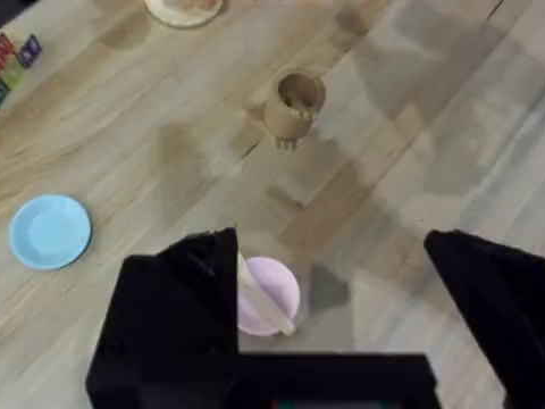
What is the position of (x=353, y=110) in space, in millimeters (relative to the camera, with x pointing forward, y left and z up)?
(512, -98, 113)

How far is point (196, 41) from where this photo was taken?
502mm

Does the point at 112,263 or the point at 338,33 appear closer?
the point at 112,263

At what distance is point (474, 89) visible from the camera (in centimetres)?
55.2

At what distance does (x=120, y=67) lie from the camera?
47.5 cm

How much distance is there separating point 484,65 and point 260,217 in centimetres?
36.6

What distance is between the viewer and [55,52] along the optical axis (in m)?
0.466

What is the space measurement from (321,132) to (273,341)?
244 mm

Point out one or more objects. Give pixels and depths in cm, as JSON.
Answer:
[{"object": "fork", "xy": [290, 140], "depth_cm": 48.6}]

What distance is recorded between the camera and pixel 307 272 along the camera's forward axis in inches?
17.58

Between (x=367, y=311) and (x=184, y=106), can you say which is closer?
(x=367, y=311)

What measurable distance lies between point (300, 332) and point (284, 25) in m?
0.373

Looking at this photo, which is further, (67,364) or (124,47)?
(124,47)

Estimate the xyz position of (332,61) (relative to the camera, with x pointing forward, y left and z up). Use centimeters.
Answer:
(52.7, -7.4, 17.8)

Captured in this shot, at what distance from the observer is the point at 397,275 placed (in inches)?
18.22

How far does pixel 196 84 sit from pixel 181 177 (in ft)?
0.388

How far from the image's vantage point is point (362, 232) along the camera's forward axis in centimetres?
47.0

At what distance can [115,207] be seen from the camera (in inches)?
16.91
